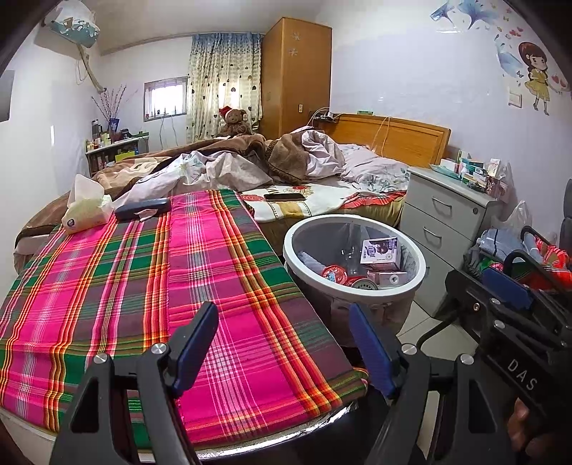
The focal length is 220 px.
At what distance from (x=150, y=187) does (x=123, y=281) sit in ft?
1.646

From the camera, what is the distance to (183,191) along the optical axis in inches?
29.15

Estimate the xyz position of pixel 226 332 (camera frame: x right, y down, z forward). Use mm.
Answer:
(-56, 85, 204)

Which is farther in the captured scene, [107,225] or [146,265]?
[107,225]

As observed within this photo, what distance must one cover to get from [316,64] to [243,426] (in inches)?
100.03

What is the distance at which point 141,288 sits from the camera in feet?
0.810

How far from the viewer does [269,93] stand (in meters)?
1.994

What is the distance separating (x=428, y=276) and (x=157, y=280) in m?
0.979

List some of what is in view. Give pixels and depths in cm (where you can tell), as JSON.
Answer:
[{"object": "dark case", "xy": [142, 208], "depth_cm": 42.0}, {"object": "plaid-covered table", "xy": [161, 286], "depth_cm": 25.2}, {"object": "small purple-and-white box", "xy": [380, 249], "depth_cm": 37.1}, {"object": "tissue pack", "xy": [84, 209]}, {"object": "unmade bed", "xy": [286, 168], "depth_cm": 102.0}, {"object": "phone", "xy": [285, 196], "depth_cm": 87.0}]

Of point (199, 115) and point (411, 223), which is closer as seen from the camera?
point (411, 223)

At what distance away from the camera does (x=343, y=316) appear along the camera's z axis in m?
0.270

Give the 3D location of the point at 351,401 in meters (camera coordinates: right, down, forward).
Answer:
(0.058, 0.129, 0.146)

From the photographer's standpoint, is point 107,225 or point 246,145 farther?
point 246,145

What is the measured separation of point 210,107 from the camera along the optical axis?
2.155m

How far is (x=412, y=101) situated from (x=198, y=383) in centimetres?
169.2

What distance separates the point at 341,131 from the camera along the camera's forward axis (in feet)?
5.606

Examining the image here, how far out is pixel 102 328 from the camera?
18.0 cm

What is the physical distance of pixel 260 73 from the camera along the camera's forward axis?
2.070 meters
